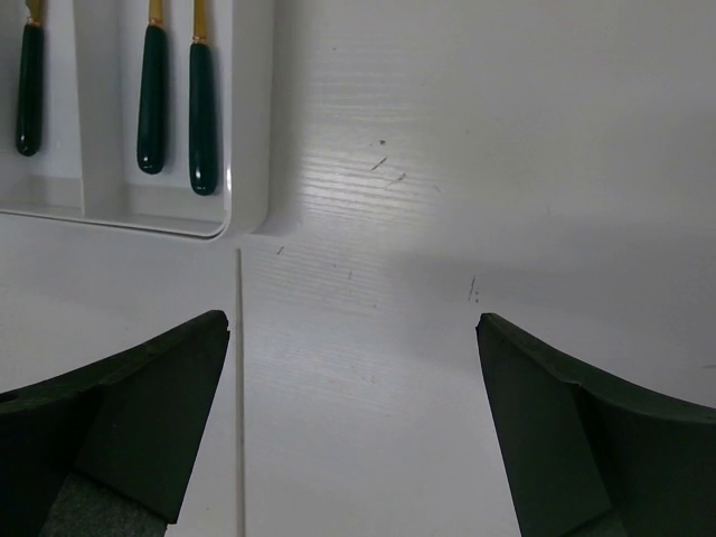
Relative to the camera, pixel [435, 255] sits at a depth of 24.0 centimetres.
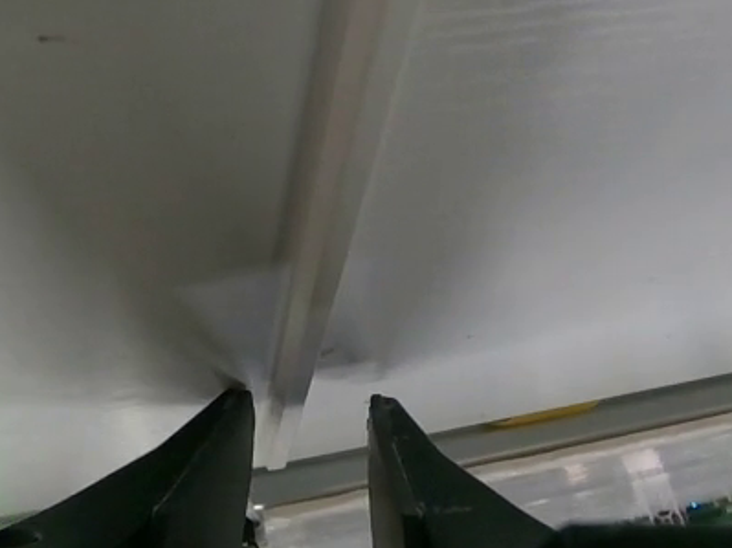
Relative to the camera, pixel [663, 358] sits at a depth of 20.2 centimetres.
